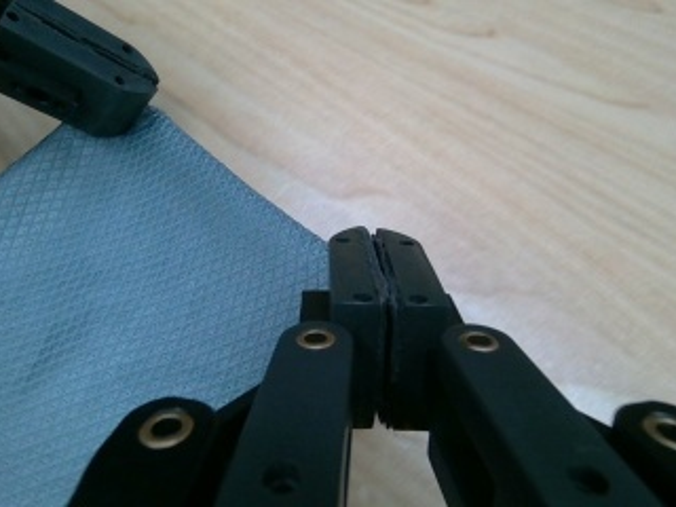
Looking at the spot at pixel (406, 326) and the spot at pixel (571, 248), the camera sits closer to the spot at pixel (406, 326).
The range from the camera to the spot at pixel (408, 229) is 14.4cm.
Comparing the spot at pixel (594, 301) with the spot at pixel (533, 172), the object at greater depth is the spot at pixel (533, 172).
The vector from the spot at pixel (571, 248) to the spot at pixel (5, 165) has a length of 18.9cm.
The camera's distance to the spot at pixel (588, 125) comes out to 16.6cm.
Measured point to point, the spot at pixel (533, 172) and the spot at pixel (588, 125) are 3.3cm apart.
